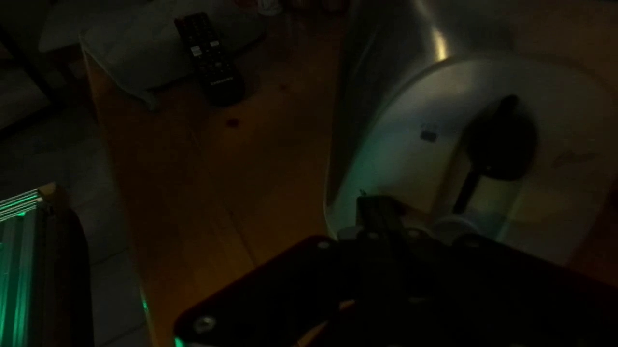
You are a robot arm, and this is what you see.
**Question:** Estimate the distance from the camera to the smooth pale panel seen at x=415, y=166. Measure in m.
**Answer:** 0.150m from the camera.

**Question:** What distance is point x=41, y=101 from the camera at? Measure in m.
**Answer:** Looks like 1.838m.

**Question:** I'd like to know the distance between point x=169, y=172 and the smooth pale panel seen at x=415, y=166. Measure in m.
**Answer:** They're about 0.261m apart.

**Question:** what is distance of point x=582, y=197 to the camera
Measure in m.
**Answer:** Roughly 0.142m.

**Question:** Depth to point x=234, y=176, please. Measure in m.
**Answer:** I'd estimate 0.329m.

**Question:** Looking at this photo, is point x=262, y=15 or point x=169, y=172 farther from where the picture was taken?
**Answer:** Point x=262, y=15 is farther.

